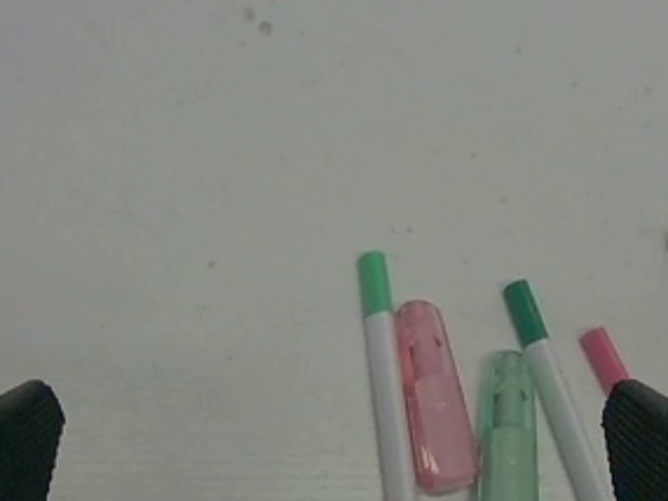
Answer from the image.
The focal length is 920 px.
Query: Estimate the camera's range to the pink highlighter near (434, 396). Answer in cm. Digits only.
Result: 39.4
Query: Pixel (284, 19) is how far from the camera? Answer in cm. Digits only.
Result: 47.4
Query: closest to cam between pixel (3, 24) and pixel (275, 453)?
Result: pixel (275, 453)
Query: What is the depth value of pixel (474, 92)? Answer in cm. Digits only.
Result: 47.4
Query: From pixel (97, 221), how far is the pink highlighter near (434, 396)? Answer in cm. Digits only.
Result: 16.9
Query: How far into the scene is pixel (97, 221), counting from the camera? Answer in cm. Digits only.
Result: 41.5
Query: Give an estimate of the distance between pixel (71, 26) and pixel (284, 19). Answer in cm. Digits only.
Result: 10.5
